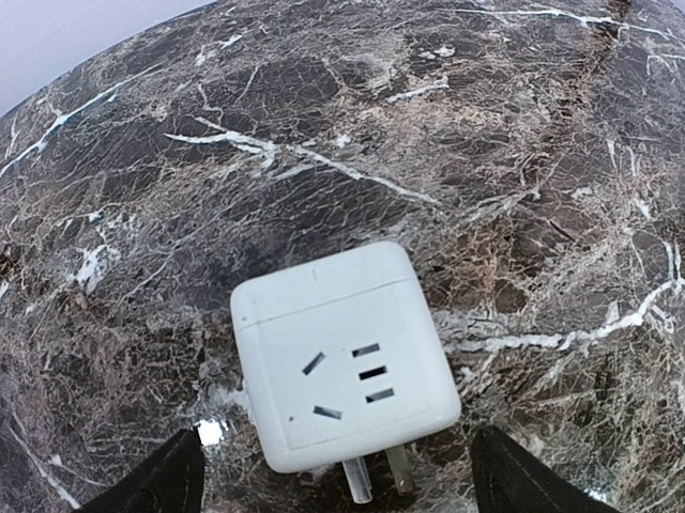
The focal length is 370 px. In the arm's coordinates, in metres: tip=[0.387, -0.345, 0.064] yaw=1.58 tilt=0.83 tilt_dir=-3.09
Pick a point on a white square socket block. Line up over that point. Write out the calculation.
White square socket block: at (346, 369)
Going straight down, the gripper lands at: (342, 452)
Offset right in the picture ≈ 0.002 m
Offset up in the picture ≈ 0.023 m
Picture right, in the arm's axes = (cos(yaw), sin(yaw)) = (cos(1.58), sin(1.58)) = (-0.009, 1.000)
Picture up, in the arm's axes = (-sin(yaw), cos(yaw)) = (-1.000, -0.009)
Move = offset right * picture right + offset up * picture up = 0.002 * (-0.009, 1.000) + 0.023 * (-1.000, -0.009) = (-0.023, 0.002) m
Goal = tip + move = (0.387, -0.345) + (-0.023, 0.002) = (0.364, -0.343) m
Length of the move = sqrt((-0.023)^2 + 0.002^2) = 0.023 m
Lined up to begin with (within 0.02 m)? 0.023 >= 0.02, so no
